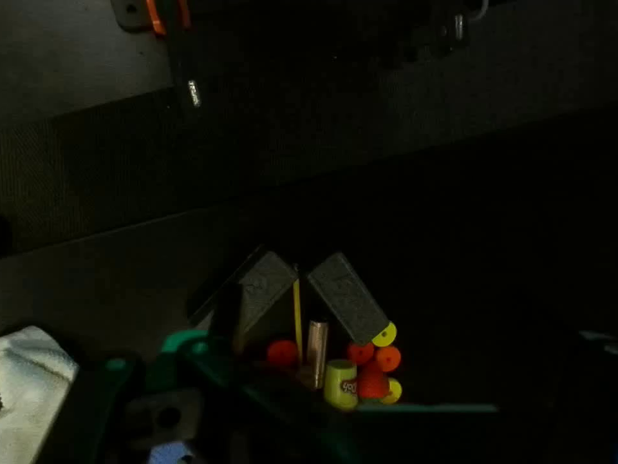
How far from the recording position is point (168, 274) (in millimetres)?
494

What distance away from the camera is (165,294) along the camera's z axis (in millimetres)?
499

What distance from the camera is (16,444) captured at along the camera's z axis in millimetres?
463

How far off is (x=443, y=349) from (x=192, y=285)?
0.342 meters

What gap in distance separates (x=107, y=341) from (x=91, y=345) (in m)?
0.017

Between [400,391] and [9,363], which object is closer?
[9,363]

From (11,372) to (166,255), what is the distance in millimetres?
186

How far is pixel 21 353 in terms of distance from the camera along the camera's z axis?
0.457m

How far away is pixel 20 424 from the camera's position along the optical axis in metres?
0.462

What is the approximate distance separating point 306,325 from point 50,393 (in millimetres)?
275

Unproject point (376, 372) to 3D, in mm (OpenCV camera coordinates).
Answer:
(78, 165, 560)

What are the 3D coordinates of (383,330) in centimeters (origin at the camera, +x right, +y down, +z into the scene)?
(8.9, 11.8, 56.9)

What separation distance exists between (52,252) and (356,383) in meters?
0.359

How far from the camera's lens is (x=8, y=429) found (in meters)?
0.459

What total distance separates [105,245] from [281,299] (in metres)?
0.197

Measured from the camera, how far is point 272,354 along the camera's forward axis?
1.751ft

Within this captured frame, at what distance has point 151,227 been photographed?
0.479 meters

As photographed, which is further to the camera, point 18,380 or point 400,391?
point 400,391

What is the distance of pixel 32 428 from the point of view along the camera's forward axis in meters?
0.465

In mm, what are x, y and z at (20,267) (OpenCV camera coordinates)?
(-284, 35, 450)
